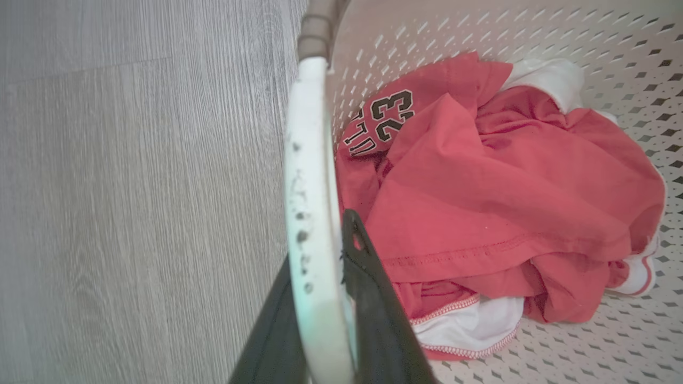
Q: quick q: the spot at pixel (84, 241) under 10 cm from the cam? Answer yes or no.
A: no
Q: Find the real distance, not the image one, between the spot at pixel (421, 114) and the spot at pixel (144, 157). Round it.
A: 28 cm
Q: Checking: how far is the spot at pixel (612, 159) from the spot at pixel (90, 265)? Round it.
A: 47 cm
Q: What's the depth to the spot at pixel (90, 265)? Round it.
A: 25 cm
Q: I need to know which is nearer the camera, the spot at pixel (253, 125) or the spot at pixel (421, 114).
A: the spot at pixel (421, 114)
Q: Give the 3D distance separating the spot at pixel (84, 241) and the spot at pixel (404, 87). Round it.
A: 34 cm
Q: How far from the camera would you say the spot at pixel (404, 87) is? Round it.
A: 18 cm
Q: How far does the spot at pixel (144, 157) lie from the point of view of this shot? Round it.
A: 27 cm
